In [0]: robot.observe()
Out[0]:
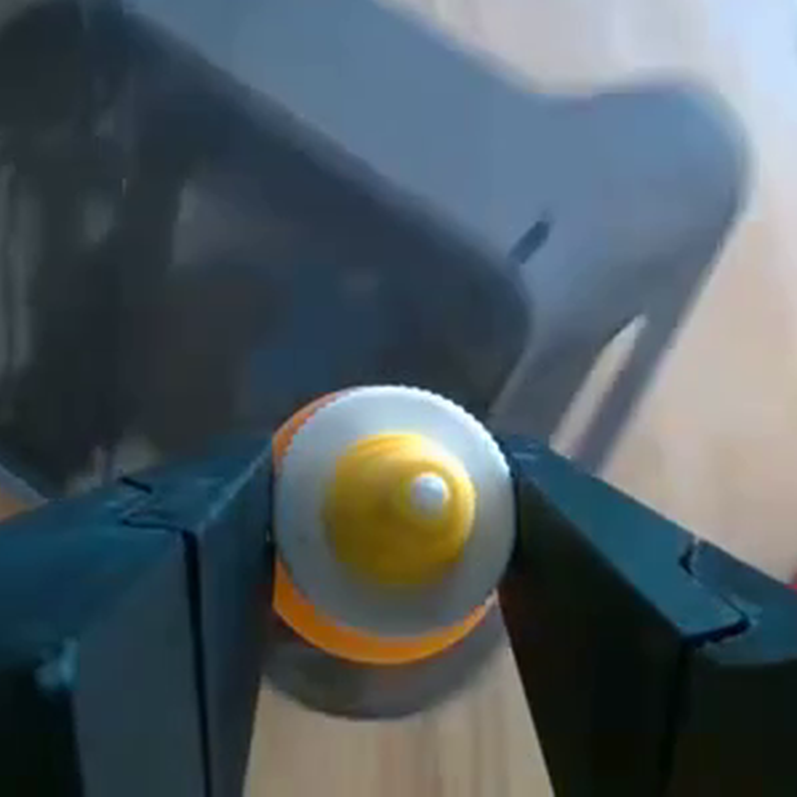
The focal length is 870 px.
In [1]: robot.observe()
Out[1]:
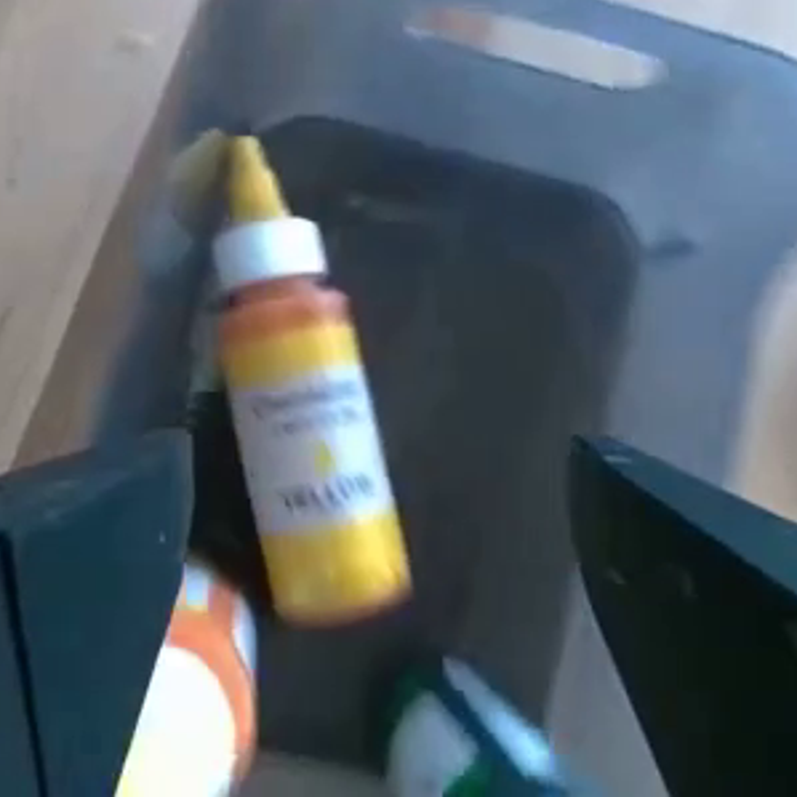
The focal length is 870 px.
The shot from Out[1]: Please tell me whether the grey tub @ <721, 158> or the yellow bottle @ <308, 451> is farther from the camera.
The grey tub is further away.

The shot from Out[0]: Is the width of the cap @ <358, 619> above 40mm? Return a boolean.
False

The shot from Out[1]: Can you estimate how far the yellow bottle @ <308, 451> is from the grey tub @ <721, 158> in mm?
Approximately 159mm.

